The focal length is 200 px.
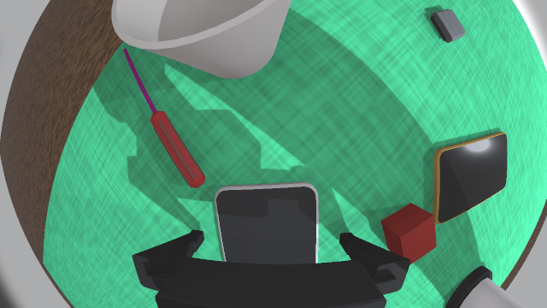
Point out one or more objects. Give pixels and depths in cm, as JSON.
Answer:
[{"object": "plug", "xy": [447, 25], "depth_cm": 11.1}, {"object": "cup", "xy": [208, 46], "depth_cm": 6.0}, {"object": "cube", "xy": [410, 232], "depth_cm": 10.6}, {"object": "phone", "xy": [268, 222], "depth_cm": 13.3}, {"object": "screwdriver", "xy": [171, 139], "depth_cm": 12.6}]

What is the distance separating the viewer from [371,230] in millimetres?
139

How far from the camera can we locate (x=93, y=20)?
1.03m

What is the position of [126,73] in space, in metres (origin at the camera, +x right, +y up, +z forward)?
(-0.133, 0.073, 0.137)

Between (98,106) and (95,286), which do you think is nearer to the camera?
(98,106)

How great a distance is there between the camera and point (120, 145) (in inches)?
5.59

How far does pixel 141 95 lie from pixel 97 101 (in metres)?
0.07

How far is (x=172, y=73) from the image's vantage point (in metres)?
0.14

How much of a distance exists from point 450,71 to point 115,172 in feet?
1.07

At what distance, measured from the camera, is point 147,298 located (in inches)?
6.12

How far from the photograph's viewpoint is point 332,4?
4.98 inches

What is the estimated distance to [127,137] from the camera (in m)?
0.14

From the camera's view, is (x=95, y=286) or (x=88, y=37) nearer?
(x=95, y=286)

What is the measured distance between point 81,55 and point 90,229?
2043 millimetres

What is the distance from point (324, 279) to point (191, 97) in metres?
0.14

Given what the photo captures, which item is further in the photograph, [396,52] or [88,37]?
[88,37]

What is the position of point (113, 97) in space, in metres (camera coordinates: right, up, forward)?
(-0.149, 0.053, 0.139)

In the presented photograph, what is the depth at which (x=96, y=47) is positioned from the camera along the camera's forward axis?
1.05 meters
